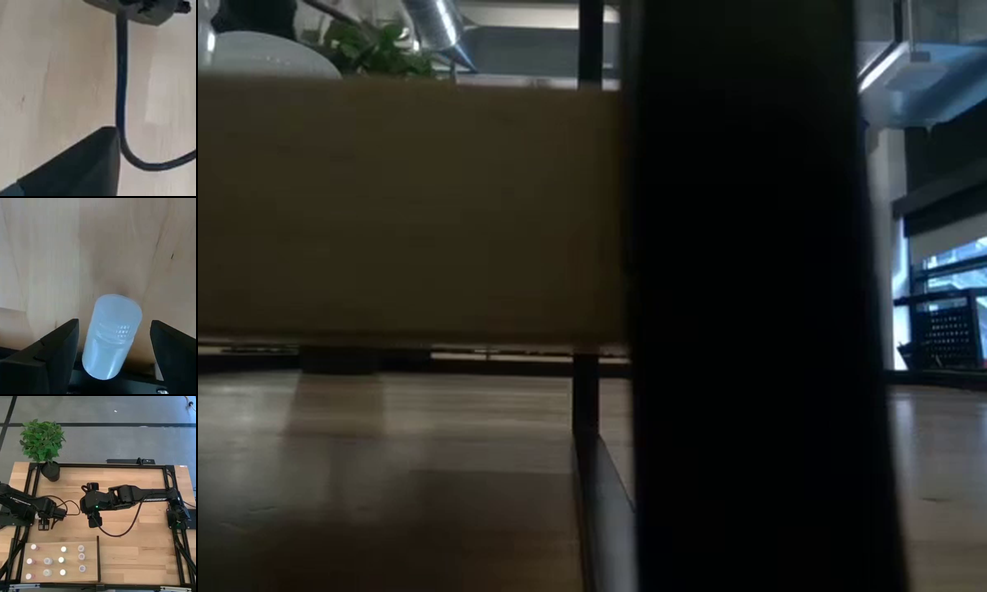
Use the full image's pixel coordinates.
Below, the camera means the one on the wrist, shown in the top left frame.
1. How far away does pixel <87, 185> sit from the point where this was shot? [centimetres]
Looks like 8.3 centimetres.
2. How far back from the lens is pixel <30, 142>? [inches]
I'd say 15.1 inches.
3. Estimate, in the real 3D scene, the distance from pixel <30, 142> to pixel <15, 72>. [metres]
The distance is about 0.064 metres.
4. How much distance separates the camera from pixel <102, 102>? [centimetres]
It's roughly 40.6 centimetres from the lens.
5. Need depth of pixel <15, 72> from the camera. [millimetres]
About 400 millimetres from the camera.
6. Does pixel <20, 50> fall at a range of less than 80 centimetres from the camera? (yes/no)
Yes
